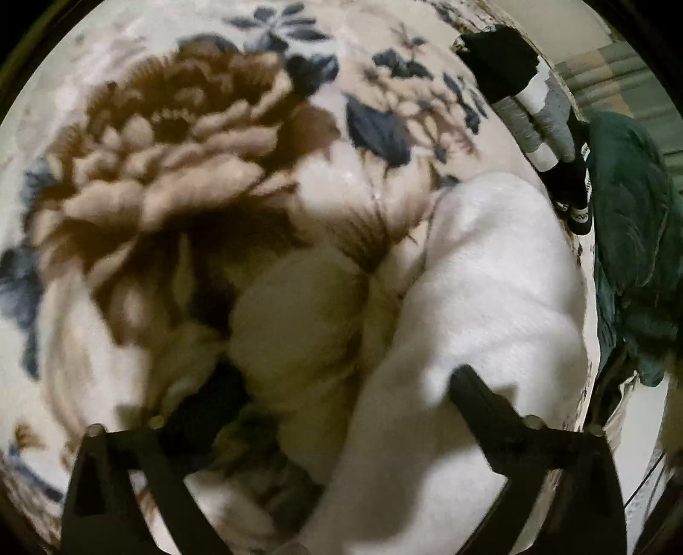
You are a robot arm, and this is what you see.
**Question:** What's the camera depth reading for the surface at [210, 329], in centimetres? Digits only.
**Answer:** 9

**Question:** Tell me the distance from the viewpoint to the surface at [219, 275]. In centimetres, please. Digits only.
**Answer:** 9

**Question:** distance from camera to the surface at [137, 415], in centimetres? Digits only.
**Answer:** 7

**Question:** Could you check if the surface at [159, 111] is closer to the camera than 3.4 cm? Write 1 for yes and 0 for no.
**Answer:** 0

**Question:** Give me the range from the camera to the surface at [480, 141]. In centimetres, please. Digits only.
**Answer:** 17

**Question:** What's the 3D distance the surface at [159, 111] to the surface at [137, 415], in centimetres? Digits only.
**Answer:** 13

